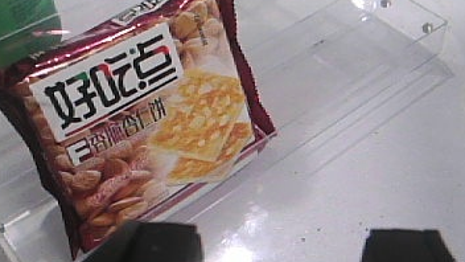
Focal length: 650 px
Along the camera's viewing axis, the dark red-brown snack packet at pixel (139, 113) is 362mm out.
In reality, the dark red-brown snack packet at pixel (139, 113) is 136mm wide.
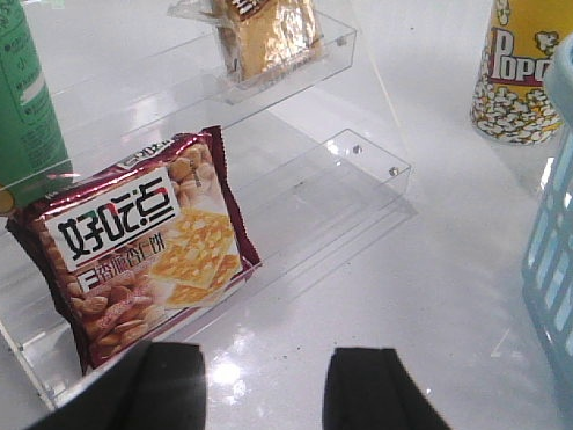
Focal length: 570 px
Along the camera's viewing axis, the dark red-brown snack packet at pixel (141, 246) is 362mm out.
